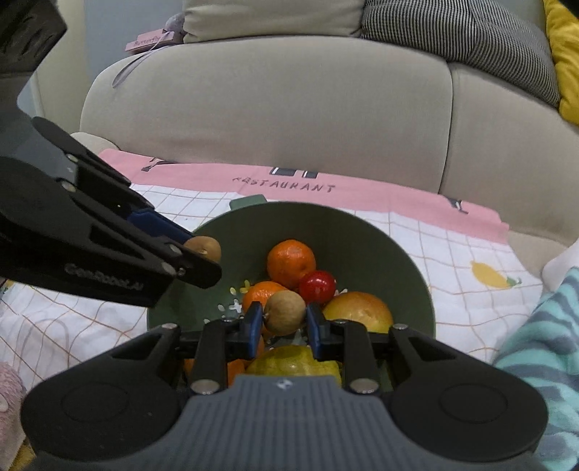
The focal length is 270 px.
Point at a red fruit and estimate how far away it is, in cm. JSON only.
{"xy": [318, 287], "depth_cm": 20.7}
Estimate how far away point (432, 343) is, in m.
0.075
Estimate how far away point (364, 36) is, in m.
0.419
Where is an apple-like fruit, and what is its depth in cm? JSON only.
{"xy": [358, 311], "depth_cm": 18.7}
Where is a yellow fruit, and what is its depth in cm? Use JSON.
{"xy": [292, 364], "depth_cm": 15.9}
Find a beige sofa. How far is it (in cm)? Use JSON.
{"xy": [290, 108], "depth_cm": 45.0}
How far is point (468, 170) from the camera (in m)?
0.401
